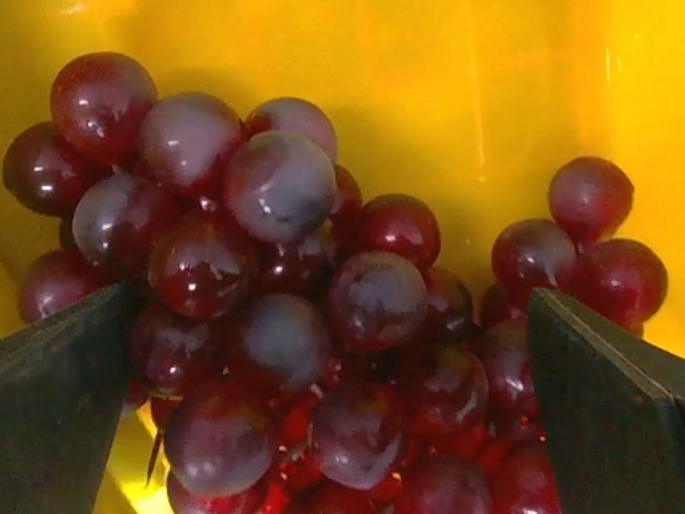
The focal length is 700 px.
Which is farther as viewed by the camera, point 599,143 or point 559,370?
point 599,143

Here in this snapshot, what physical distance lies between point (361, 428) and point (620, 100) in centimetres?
9.8

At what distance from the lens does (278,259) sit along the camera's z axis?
132mm

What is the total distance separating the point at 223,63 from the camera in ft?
0.53

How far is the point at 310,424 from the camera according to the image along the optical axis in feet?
0.46

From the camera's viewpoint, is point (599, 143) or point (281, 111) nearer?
point (281, 111)

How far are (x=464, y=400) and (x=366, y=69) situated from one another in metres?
0.08

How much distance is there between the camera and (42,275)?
139 mm

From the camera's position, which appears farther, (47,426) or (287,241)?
(287,241)

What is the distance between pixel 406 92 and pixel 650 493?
107 millimetres

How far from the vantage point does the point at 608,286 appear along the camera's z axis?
15.4 centimetres

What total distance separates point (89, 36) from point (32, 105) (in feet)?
0.07

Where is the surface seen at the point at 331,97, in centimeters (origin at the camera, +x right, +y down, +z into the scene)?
(-0.3, -3.8, 16.6)

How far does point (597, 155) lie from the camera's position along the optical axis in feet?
0.57

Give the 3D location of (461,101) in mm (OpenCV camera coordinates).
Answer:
(29, -38, 168)

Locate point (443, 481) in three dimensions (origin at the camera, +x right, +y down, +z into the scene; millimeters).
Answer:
(21, 45, 143)

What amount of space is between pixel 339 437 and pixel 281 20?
3.64 inches

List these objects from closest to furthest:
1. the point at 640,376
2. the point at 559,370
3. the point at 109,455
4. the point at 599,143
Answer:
the point at 640,376, the point at 559,370, the point at 109,455, the point at 599,143

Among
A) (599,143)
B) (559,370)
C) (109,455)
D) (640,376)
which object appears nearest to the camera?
(640,376)

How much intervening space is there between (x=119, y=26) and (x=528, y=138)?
101 mm

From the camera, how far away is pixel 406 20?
0.16 metres

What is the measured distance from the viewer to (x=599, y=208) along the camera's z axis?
161mm

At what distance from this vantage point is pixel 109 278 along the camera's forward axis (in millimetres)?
139
